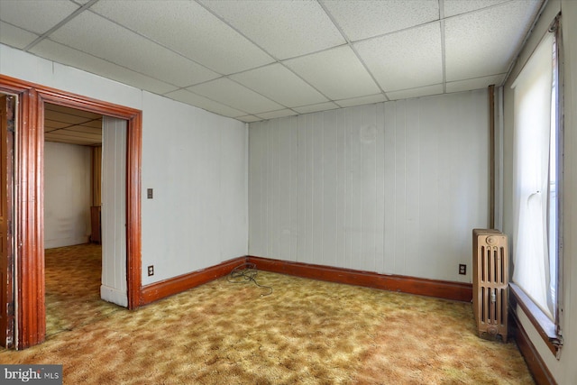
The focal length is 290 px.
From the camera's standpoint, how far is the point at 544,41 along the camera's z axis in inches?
71.0

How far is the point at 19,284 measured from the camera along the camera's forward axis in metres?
2.32

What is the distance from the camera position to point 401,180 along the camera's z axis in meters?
3.59

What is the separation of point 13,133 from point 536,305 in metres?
4.08

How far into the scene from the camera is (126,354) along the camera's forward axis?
2.22 metres

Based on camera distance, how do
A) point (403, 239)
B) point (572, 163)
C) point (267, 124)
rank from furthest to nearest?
point (267, 124) → point (403, 239) → point (572, 163)

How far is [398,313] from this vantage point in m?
2.97

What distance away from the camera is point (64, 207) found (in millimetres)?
6715

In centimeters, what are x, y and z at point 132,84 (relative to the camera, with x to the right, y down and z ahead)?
(-162, -112, 302)

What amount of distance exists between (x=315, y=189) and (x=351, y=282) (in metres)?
1.34

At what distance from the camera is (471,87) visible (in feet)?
10.2

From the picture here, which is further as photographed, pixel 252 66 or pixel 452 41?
pixel 252 66

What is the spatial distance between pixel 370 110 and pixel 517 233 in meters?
2.12

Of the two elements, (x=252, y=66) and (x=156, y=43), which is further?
(x=252, y=66)

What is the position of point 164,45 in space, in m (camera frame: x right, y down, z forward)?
(-0.94, -1.11, 2.21)

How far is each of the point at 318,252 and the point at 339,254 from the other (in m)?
0.31

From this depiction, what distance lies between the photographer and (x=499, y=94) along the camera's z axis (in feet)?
10.1

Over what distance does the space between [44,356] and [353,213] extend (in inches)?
131

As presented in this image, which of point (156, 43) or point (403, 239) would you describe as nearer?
point (156, 43)

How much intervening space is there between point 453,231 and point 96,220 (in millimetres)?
7368

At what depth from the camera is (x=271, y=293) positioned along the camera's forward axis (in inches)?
140

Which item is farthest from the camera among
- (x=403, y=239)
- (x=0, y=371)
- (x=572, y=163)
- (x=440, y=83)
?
(x=403, y=239)

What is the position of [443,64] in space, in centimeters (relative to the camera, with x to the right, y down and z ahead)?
(136, -112, 256)
